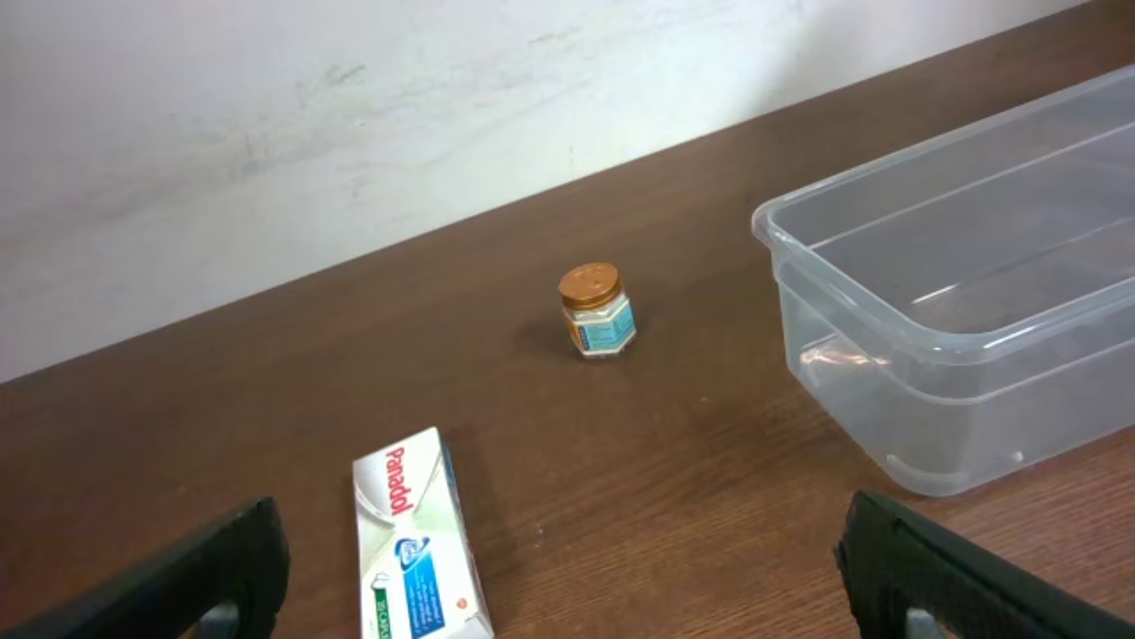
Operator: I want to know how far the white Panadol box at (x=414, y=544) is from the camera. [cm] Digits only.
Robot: 26.6
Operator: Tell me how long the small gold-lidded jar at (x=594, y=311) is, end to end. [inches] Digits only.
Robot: 2.4
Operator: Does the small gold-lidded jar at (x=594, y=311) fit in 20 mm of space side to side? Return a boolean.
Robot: False
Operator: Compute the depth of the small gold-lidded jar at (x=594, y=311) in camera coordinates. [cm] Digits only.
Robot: 36.2
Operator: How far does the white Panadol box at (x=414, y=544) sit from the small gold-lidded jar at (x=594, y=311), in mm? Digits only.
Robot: 170
